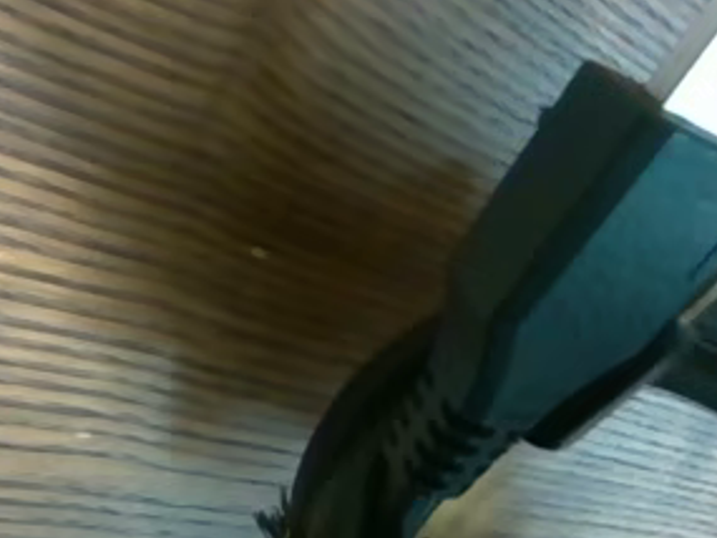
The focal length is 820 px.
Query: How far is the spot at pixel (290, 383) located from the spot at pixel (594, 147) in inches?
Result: 2.4
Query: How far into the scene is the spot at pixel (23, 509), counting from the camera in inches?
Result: 4.1
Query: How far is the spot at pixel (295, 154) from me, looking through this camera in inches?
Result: 3.9
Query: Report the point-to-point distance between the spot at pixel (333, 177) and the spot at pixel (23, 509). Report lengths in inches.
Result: 2.3
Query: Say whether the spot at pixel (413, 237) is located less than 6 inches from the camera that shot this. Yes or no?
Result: yes
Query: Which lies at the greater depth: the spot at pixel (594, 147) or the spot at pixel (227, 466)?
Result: spot at pixel (227, 466)
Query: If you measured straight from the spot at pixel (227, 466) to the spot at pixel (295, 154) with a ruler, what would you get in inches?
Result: 1.9
